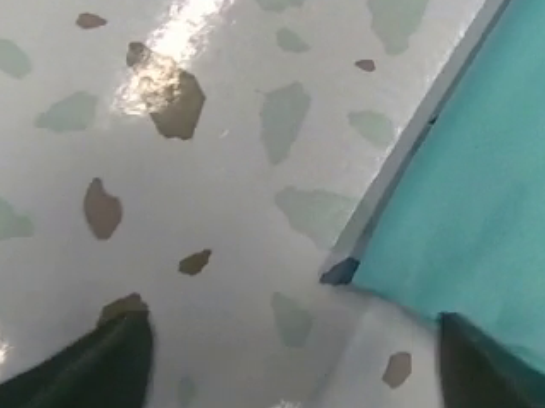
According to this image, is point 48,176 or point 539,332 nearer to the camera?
point 48,176

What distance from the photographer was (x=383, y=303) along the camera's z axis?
6.97 inches

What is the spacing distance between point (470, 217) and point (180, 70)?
85mm

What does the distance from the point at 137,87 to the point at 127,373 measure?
68 mm

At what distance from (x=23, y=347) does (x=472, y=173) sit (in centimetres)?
12.2

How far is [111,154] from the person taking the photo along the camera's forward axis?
0.531 feet

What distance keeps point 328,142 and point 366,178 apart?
0.045 feet

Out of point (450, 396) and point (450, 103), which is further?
point (450, 103)

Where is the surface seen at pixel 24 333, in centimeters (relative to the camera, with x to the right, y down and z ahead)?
(-5.8, 3.1, 16.1)

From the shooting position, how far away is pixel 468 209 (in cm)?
17.8

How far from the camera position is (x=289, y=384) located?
0.570ft

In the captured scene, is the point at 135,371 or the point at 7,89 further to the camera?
the point at 7,89

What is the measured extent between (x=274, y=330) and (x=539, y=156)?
0.087m

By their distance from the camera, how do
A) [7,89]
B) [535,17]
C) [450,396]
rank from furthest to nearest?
[535,17], [7,89], [450,396]

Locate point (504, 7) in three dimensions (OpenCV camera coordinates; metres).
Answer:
(0.063, -0.054, 0.177)

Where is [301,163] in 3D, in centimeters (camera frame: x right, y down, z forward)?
(0.8, -1.0, 17.0)

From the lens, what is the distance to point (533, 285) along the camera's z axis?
0.183 meters

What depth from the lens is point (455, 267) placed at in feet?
0.584

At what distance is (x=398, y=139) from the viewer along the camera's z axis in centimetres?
17.4

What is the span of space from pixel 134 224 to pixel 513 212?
0.333 feet

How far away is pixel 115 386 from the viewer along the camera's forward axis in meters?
0.122

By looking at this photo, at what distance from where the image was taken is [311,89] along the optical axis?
16.9 cm

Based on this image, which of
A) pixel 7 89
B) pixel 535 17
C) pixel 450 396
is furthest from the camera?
pixel 535 17
